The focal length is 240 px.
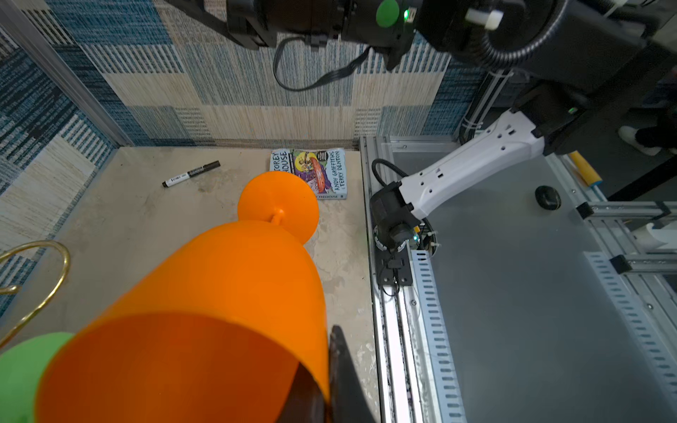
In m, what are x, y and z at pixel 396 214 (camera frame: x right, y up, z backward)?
(0.117, -0.015, -0.390)

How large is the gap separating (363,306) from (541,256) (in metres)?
0.41

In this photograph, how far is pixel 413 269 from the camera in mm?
496

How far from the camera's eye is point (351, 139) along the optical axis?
720mm

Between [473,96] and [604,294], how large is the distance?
478 millimetres

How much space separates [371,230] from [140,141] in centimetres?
75.5

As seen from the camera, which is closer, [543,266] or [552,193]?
[543,266]

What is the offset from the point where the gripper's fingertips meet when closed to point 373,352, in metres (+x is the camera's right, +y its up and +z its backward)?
(0.087, -0.195, -0.326)

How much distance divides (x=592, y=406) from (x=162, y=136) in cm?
110.9

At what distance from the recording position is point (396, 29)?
169 millimetres

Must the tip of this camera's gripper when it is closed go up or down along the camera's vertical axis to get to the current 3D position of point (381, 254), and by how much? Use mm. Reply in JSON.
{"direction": "down", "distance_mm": 48}

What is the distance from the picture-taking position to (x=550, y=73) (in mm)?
228

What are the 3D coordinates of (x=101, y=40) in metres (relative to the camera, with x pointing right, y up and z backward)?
(-0.488, 0.335, -0.515)

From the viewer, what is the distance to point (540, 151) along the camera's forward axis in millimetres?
313

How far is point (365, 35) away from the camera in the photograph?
0.566 ft

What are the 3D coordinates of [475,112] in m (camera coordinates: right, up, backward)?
(0.389, 0.224, -0.612)

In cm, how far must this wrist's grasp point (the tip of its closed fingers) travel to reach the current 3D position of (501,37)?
22.5

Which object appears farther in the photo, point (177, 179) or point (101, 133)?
point (101, 133)

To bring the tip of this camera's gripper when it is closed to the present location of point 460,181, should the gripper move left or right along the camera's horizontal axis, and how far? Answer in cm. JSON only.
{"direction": "right", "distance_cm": 20.2}

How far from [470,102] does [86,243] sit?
3.208 ft

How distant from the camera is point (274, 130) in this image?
701mm

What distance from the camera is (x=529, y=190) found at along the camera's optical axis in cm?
60.3

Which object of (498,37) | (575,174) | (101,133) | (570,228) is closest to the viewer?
(498,37)

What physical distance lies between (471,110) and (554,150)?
367 mm

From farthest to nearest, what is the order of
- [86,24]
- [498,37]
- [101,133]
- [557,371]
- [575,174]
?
1. [101,133]
2. [575,174]
3. [86,24]
4. [557,371]
5. [498,37]

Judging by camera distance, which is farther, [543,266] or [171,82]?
[171,82]

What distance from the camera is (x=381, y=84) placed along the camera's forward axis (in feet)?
1.90
